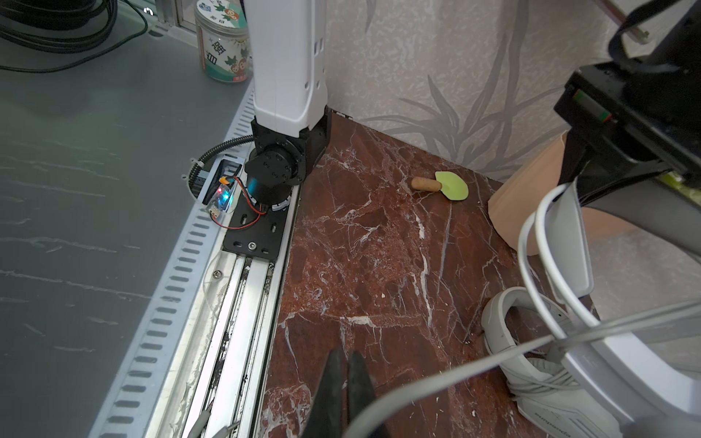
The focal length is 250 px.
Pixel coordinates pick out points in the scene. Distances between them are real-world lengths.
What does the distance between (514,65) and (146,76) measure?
0.685m

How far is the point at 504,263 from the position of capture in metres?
0.515

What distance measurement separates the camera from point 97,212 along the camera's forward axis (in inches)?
11.08

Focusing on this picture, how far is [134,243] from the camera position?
28.2cm

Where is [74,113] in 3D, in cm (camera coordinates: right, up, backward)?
(-35.0, 13.3, -32.3)

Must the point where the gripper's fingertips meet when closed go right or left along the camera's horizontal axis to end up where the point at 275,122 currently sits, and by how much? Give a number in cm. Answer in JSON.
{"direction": "left", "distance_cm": 6.0}

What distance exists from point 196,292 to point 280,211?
0.141 metres

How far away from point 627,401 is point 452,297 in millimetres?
285

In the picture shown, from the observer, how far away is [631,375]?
0.132m

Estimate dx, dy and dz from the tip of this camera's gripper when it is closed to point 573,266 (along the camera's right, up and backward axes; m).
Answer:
(0.161, 0.021, -0.075)

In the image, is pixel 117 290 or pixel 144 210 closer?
pixel 117 290

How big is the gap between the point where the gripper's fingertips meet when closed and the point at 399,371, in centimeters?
28.5

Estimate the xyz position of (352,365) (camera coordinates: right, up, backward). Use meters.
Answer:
(0.004, -0.044, -0.080)

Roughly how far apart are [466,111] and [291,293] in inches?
22.43

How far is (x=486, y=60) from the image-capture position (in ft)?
1.661

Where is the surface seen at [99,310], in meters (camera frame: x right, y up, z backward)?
(-0.240, -0.083, -0.244)

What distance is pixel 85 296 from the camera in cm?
24.5

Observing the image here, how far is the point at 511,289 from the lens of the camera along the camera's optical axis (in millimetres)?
423

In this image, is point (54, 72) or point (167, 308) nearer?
point (167, 308)

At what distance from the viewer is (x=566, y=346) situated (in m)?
0.157

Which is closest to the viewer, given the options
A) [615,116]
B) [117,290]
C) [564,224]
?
[615,116]

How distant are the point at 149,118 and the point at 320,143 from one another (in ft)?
0.916

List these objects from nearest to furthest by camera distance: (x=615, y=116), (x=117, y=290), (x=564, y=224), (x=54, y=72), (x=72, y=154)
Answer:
(x=615, y=116) → (x=564, y=224) → (x=117, y=290) → (x=72, y=154) → (x=54, y=72)

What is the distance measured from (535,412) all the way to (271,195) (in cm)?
44.8

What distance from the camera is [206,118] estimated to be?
39.8cm

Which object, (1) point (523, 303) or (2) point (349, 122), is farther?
(2) point (349, 122)

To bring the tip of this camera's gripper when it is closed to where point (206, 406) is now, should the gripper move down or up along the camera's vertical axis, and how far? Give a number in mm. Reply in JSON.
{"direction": "down", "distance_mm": 120}
